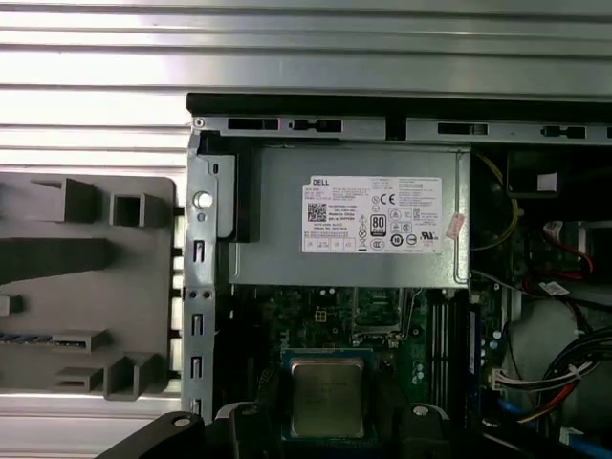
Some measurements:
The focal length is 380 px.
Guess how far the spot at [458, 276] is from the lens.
21.0 cm
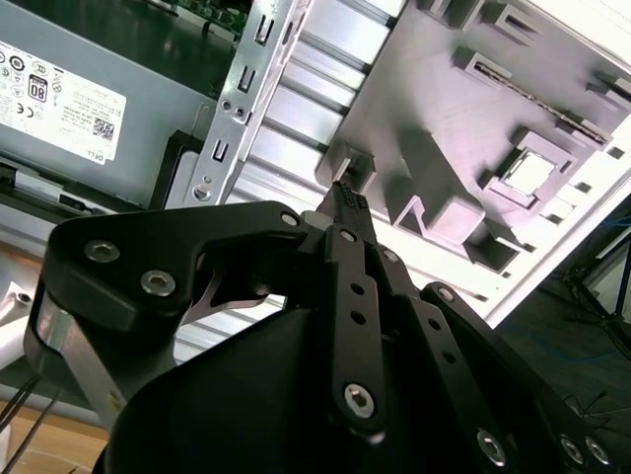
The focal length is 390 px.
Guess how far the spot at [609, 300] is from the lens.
134.5 cm
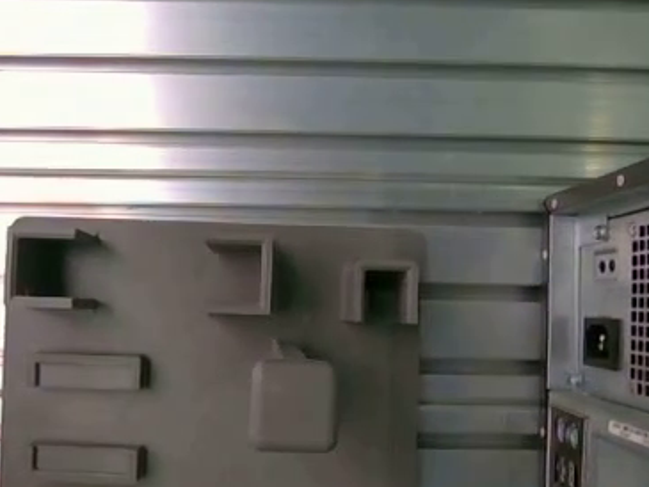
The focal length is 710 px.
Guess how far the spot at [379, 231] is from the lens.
37.8 cm
